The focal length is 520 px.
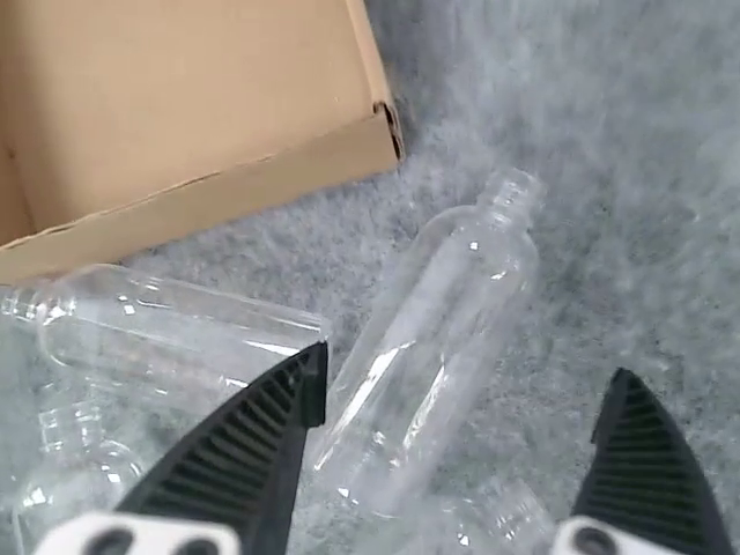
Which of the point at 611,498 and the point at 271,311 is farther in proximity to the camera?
the point at 271,311

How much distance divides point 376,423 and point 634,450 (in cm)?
10.9

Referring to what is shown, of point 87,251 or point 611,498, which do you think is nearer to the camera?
point 611,498

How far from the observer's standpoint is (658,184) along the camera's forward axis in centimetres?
17.8

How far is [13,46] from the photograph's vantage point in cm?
23.4

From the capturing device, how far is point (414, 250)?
7.57 inches

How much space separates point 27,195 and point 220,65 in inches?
4.09

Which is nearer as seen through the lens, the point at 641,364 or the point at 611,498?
the point at 611,498

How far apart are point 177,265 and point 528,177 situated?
0.456 ft

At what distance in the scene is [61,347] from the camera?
0.215 metres

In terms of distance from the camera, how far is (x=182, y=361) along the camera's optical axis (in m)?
0.207

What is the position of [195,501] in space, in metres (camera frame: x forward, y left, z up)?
(0.083, 0.029, -0.035)

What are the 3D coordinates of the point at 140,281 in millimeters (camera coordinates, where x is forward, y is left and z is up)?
(210, 97, -1)

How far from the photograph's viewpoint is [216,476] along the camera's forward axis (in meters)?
0.088

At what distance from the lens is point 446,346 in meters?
0.188

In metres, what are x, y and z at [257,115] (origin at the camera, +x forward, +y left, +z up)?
(0.214, 0.050, 0.067)

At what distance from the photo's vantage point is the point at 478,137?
7.49 inches

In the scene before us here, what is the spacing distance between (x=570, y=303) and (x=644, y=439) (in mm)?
89

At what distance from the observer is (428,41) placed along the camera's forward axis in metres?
0.197

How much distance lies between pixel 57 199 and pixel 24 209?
0.014 metres

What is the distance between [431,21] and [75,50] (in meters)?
0.157
